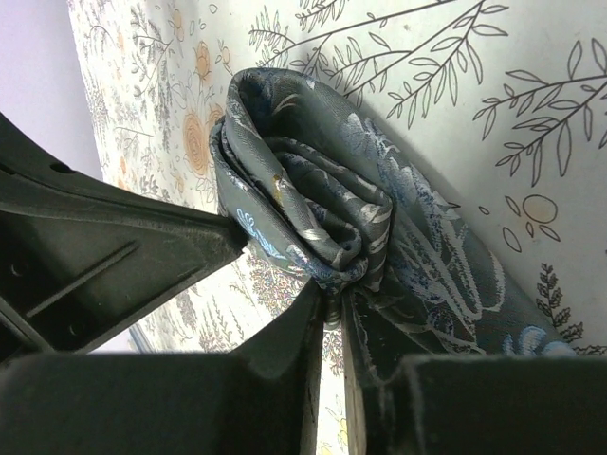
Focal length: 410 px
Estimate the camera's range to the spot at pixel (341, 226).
128 mm
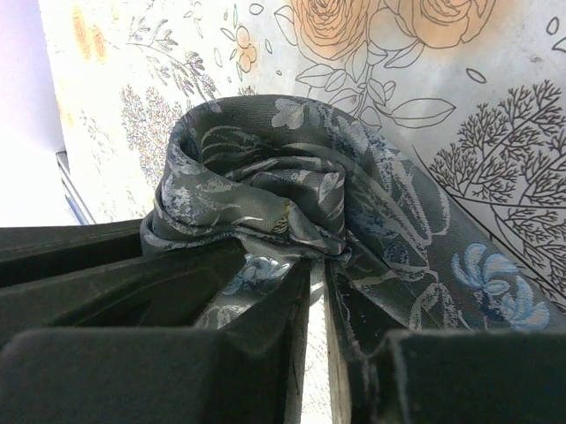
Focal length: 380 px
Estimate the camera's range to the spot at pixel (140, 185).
318 mm
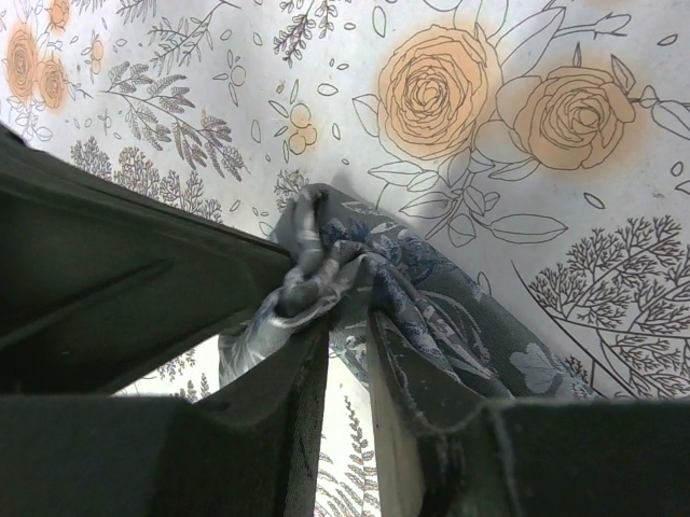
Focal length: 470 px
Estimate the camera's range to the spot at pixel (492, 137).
132 mm
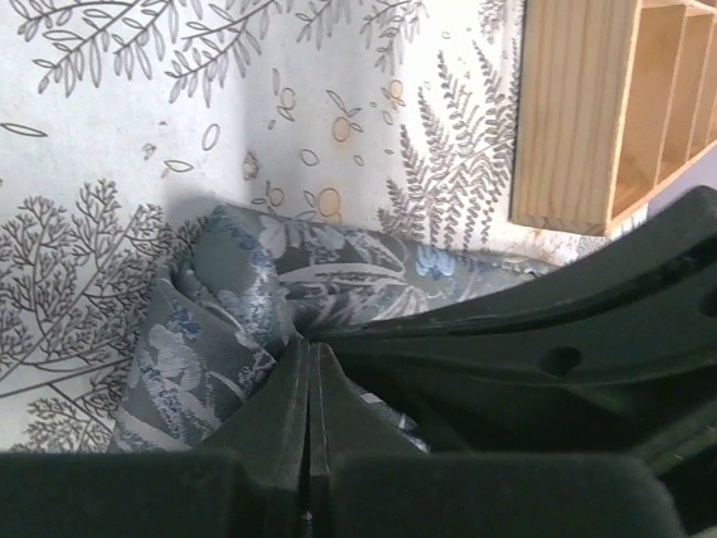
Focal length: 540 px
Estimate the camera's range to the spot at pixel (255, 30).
144 mm
